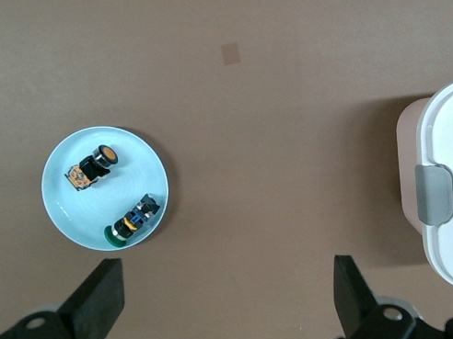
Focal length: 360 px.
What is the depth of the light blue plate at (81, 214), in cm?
53.1
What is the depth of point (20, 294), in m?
0.550
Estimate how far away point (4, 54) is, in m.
0.521
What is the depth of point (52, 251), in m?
0.544
